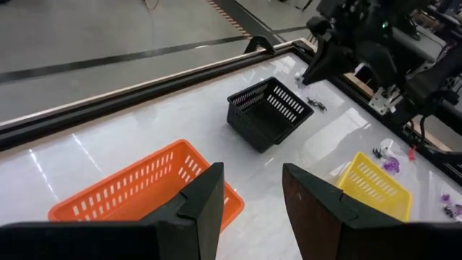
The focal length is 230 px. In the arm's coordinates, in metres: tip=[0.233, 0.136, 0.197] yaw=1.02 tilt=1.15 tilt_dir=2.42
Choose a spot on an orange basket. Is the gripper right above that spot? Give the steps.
Orange basket: at (144, 189)
Going straight down, the gripper lands: below the picture
Gap right in the picture ≈ -0.052 m
Gap up in the picture ≈ 0.085 m
Picture right, in the arm's axes = (cos(yaw), sin(yaw)) = (cos(1.02), sin(1.02)) = (0.523, 0.852)
Picture up, in the arm's axes = (-sin(yaw), cos(yaw)) = (-0.852, 0.523)
Move = gap right × picture right + gap up × picture up = -0.052 × (0.523, 0.852) + 0.085 × (-0.852, 0.523) = (-0.100, 0.000) m
Target = tip + move = (0.233, 0.136) + (-0.100, 0.000) = (0.133, 0.136) m
Length of the move = √((-0.100)² + 0.000²) = 0.100 m
Lined up (within 0.02 m)? 0.100 ≥ 0.02, so no
